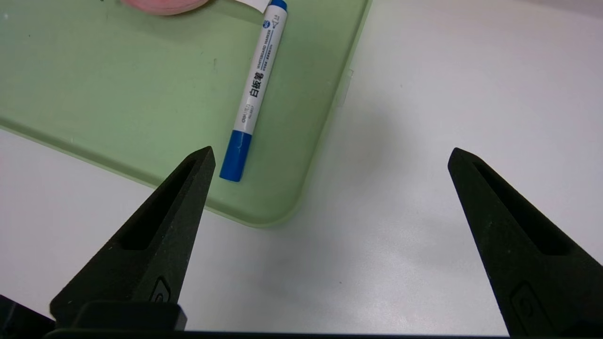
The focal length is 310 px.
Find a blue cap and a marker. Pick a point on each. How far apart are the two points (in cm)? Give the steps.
Blue cap: pixel (231, 172), depth ≈ 23.4 cm
Marker: pixel (275, 17), depth ≈ 23.2 cm
Difference across the image ≈ 12.3 cm
Depth difference = 23.4 − 23.2 = 0.2 cm
Distance = √(difference across the image² + depth difference²) = √(12.3² + 0.2²) = 12.3 cm
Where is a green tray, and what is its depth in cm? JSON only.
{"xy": [122, 78], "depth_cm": 26.5}
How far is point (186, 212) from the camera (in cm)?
9.0
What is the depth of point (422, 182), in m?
0.229
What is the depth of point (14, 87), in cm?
27.8
